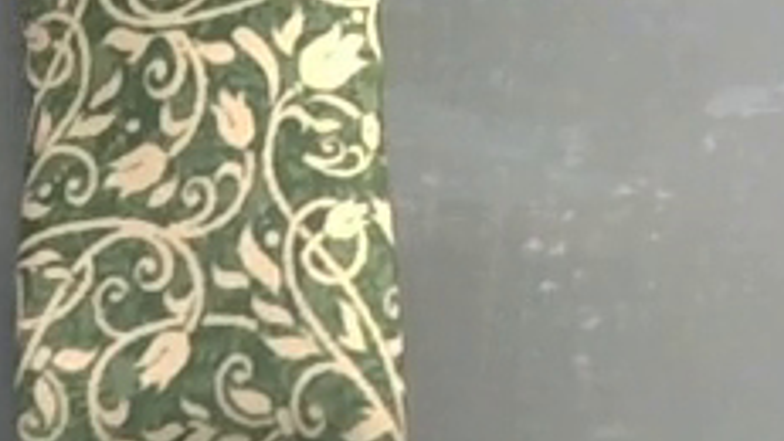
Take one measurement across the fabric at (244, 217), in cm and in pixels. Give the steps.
True span: about 3.4 cm
Edges: (26, 230), (389, 209)
Apparent span = sqrt((389 - 26)^2 + (230 - 209)^2) = 364 px
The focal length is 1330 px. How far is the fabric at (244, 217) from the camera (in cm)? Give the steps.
Depth = focal length * true span / apparent span = 1330 * 3.4 / 364 = 12.4 cm
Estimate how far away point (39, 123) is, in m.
0.128
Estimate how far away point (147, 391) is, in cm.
12.2
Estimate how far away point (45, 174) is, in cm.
12.6
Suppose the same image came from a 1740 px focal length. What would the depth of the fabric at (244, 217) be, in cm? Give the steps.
Depth = focal length * true span / apparent span = 1740 * 3.4 / 364 = 16.3 cm
